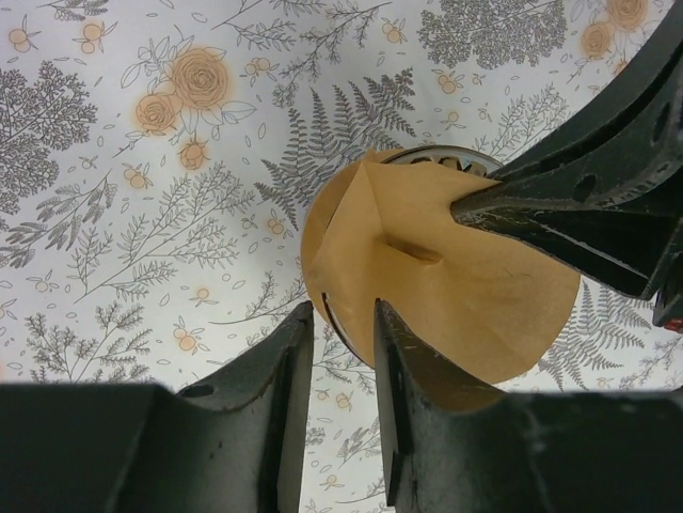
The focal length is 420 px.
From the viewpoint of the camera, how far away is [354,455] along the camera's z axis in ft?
1.229

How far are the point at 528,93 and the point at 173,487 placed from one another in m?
0.395

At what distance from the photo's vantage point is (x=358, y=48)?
0.326 meters

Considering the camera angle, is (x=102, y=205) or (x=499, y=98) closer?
(x=102, y=205)

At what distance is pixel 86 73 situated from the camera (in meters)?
0.296

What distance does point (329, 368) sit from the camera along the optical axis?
1.178ft

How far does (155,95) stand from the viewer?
1.004ft

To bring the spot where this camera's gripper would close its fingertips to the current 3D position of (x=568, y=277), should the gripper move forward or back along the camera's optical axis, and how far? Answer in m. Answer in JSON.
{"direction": "forward", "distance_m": 0.031}

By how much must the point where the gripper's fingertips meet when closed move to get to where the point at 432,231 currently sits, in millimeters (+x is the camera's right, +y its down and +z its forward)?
(41, -32, 44)

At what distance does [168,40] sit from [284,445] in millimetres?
319

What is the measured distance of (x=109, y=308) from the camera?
1.053ft

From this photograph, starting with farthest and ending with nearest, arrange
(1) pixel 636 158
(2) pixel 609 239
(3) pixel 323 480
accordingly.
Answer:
(3) pixel 323 480, (2) pixel 609 239, (1) pixel 636 158

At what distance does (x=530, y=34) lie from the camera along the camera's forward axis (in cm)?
34.9

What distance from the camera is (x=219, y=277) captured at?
0.332 metres

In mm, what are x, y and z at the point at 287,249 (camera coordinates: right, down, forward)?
(-49, -7, 339)

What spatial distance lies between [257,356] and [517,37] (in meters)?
0.364

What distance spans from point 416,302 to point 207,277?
7.78 inches

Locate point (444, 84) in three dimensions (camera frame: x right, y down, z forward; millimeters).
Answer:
(79, -142, 342)

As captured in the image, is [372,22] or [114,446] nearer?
[114,446]

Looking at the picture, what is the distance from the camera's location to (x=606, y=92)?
0.120 m

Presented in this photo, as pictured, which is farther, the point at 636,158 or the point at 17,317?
the point at 17,317

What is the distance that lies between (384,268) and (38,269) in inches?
10.80

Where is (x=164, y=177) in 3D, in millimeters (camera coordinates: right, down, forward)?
(-139, -60, 315)

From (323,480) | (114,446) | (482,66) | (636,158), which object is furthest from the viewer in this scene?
(323,480)

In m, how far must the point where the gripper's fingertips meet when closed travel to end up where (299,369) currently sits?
0.048

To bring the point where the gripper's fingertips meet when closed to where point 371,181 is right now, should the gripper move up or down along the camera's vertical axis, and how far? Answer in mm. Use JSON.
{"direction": "up", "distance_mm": 51}

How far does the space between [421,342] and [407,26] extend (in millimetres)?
307
